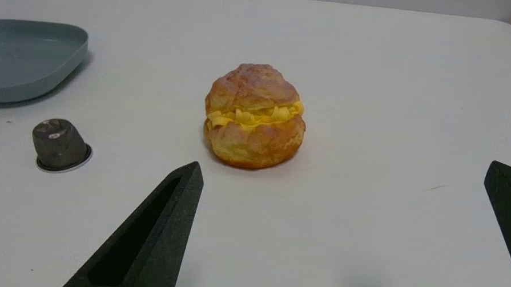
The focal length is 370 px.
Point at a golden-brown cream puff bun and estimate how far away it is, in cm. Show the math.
Position in the image: (253, 125)
Endpoints: (254, 64), (254, 168)
Size in the image = 168 − 64 = 104 px
Actual size ≈ 7.4 cm
Distance from the camera = focal length × actual size ÷ size in the image = 370 × 7.4 ÷ 104 = 26.3 cm
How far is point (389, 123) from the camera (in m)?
0.340
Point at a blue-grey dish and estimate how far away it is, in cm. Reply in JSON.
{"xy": [9, 57], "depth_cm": 36.1}
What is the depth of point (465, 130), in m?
0.343
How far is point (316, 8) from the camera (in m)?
0.544
